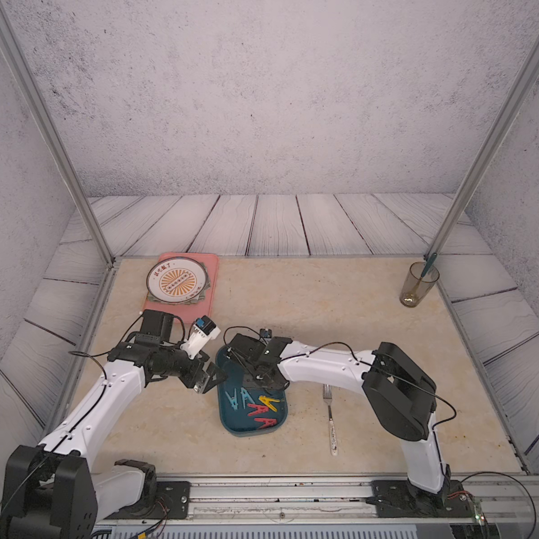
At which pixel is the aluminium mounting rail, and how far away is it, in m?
(330, 499), 0.759 m
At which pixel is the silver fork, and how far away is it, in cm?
(328, 396), 90.5 cm
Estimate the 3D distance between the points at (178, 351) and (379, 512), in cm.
55.0
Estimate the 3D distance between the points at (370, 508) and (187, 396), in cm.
49.7
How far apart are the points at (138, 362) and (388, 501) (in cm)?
61.7
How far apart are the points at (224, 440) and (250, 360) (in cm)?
26.5
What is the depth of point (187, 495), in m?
0.750
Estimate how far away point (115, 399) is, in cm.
51.0
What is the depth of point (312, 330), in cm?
103.7
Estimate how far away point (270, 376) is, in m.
0.654
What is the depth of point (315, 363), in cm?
58.4
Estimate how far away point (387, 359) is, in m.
0.547
